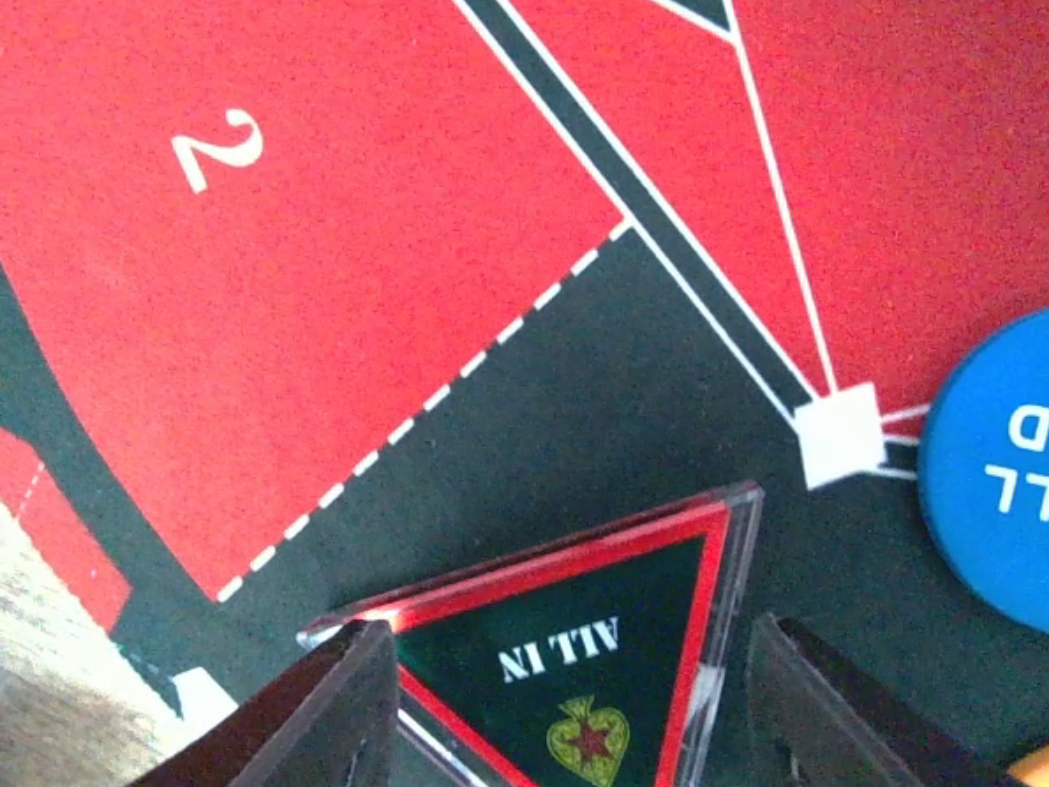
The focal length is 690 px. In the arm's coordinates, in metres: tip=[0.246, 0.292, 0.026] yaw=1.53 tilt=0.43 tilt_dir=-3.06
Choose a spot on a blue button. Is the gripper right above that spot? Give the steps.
Blue button: pixel (1025, 443)
Going straight down, the gripper lands at: (575, 639)
Offset right in the image ≈ 0.065 m
Offset up in the image ≈ 0.030 m
Image right, in the arm's axes = (cos(yaw), sin(yaw)) = (cos(1.53), sin(1.53)) = (0.041, 0.999)
Image up, in the arm's axes = (-sin(yaw), cos(yaw)) = (-0.999, 0.041)
Move = offset right · image right + offset up · image up = 0.065 · (0.041, 0.999) + 0.030 · (-0.999, 0.041) = (-0.027, 0.066) m
New position = tip + move = (0.246, 0.292) + (-0.027, 0.066) = (0.219, 0.358) m
Distance to move = √((-0.027)² + 0.066²) = 0.071 m
Lined up (within 0.02 m)? 0.071 ≥ 0.02, so no
